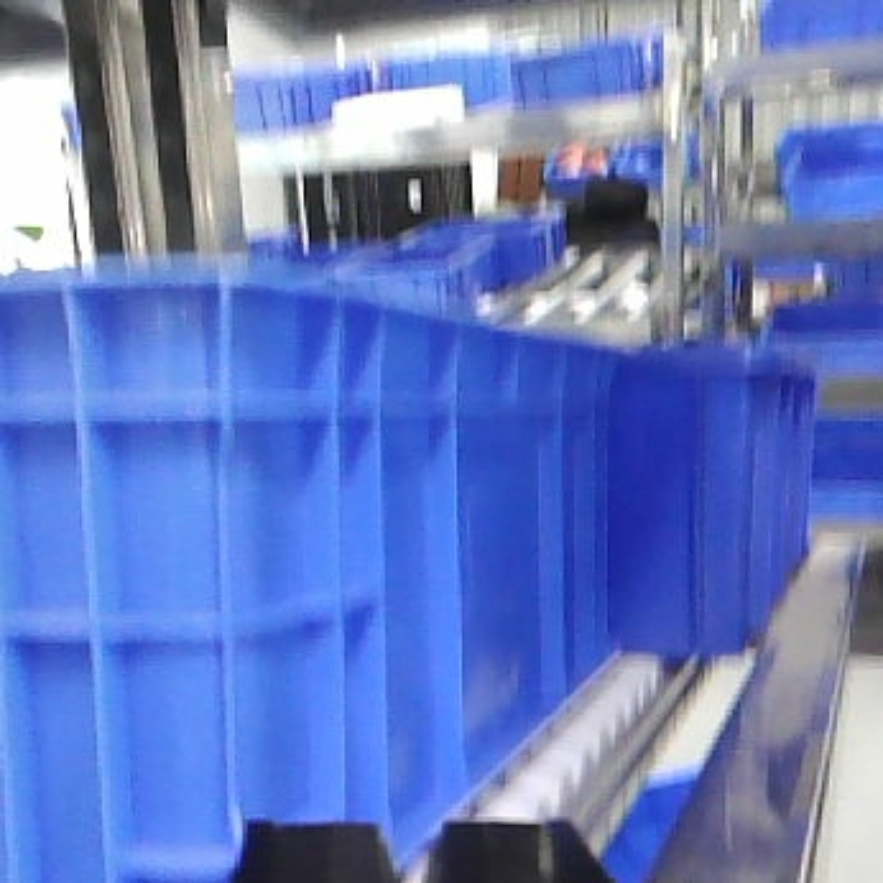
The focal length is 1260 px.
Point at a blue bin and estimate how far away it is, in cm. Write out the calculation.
Position in the image: (710, 422)
Opposite edges: (702, 655), (714, 347)
Apparent size = sqrt((714 - 702)^2 + (655 - 347)^2) = 308 px
Physical size ≈ 16.3 cm
Distance from the camera = focal length * physical size / apparent size = 1260 * 16.3 / 308 = 66.7 cm
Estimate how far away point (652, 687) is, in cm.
65.4
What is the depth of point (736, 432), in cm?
64.8
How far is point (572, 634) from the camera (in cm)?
57.6
